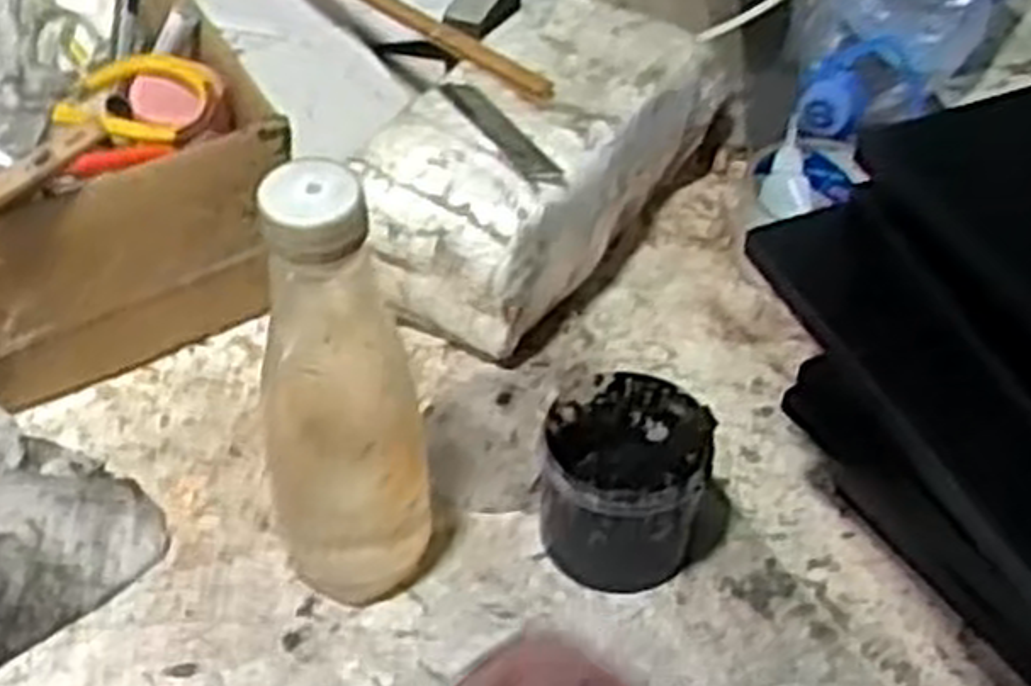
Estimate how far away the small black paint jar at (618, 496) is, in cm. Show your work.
Endpoints: (627, 372), (627, 594)
Physical size ≈ 10.7 cm
Size in the image = 594 - 372 = 222 px
Focal length ≈ 1340 px
Depth = focal length × physical size / size in the image = 1340 × 10.7 / 222 = 64.6 cm
